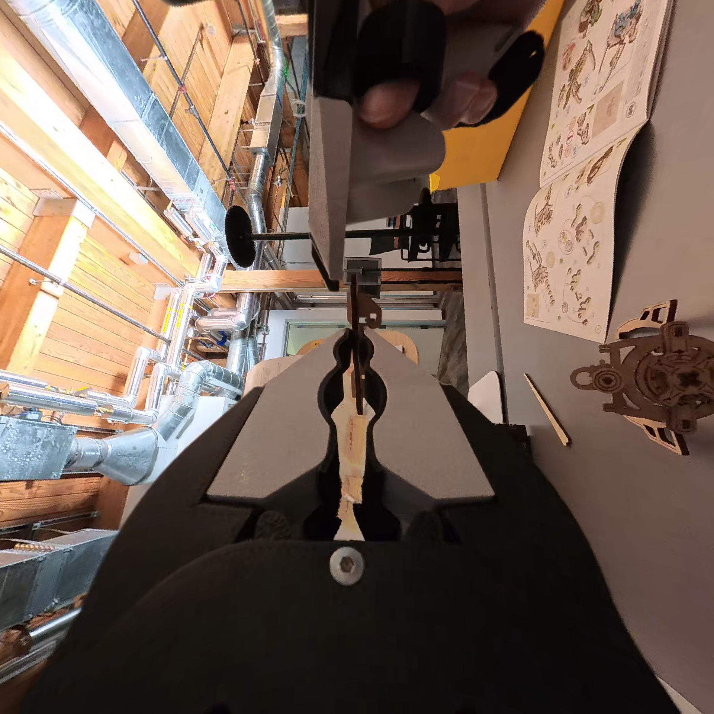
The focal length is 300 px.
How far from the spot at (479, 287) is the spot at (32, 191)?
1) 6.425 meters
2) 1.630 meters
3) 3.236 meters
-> 3
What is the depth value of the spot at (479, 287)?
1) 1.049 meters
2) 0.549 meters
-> 2
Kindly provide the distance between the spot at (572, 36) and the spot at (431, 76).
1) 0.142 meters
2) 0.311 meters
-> 2
